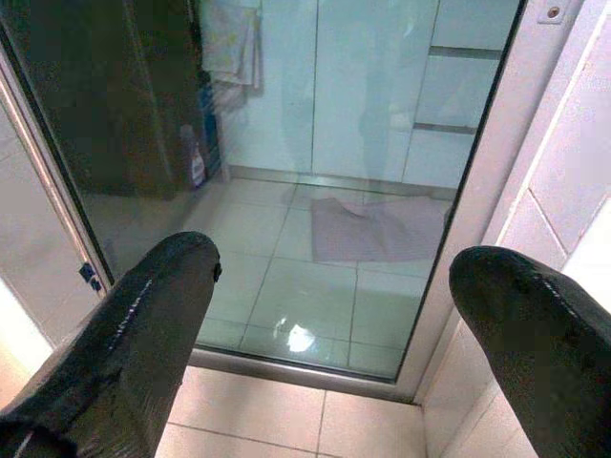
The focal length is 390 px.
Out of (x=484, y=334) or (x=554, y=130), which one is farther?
(x=554, y=130)

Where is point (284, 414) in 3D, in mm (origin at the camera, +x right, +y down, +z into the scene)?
(-44, 397, 805)

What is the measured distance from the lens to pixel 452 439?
0.66 meters

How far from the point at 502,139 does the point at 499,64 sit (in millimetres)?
80

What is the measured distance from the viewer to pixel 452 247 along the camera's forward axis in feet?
1.77

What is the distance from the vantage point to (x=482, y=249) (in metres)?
0.10

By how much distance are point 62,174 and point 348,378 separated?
0.68 m

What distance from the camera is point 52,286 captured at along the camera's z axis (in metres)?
0.66

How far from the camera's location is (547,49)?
0.37 meters

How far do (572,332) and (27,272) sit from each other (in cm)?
72.3

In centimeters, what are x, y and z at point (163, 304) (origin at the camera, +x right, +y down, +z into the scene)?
(-2.6, 1.5, 7.0)

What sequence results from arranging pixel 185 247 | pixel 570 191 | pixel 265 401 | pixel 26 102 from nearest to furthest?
1. pixel 185 247
2. pixel 570 191
3. pixel 26 102
4. pixel 265 401

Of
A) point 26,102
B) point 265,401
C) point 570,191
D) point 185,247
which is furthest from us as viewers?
point 265,401

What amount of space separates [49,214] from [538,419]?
0.71m

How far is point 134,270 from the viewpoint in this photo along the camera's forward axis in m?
0.08

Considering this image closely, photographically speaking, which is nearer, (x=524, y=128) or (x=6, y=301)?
(x=524, y=128)

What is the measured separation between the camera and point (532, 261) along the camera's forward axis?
82 millimetres

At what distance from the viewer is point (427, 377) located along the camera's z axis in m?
0.78

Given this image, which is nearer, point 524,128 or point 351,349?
point 524,128

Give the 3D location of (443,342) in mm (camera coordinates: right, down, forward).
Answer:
(246, 210, 689)

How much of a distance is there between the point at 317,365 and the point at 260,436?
18.5cm

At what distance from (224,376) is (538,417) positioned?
87.0cm

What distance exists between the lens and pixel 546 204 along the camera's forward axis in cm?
37.9
